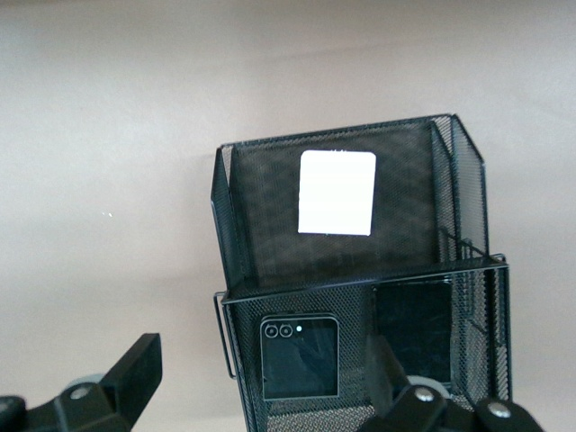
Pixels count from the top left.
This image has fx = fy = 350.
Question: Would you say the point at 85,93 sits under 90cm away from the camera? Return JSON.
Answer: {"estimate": true}

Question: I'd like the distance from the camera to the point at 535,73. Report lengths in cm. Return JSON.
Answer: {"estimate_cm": 40.2}

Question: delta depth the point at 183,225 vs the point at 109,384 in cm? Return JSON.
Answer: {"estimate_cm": 33.1}

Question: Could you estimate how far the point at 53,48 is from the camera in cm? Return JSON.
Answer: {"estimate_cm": 40.9}

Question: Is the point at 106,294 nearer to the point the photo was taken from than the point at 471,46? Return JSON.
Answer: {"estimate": false}

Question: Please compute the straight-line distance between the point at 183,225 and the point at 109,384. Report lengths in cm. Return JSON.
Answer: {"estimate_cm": 34.3}

